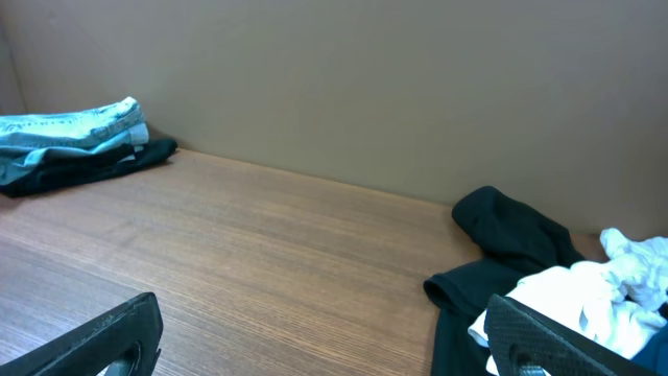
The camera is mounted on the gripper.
Say the depth of point (347, 57). No need to be exact. Tell me briefly.

Roughly 57 cm from the viewpoint.

So how far is point (347, 57) from the black garment at (511, 240)? No need to be exact. Tell me briefly.

Best guess: 38 cm.

Between point (58, 193) and the black garment at (511, 240), which is nearer the lens? Tell me briefly.

Should be the black garment at (511, 240).

Looking at this photo, what's the depth of point (380, 159)? No need to be exact. Tell me briefly.

Looks like 62 cm.

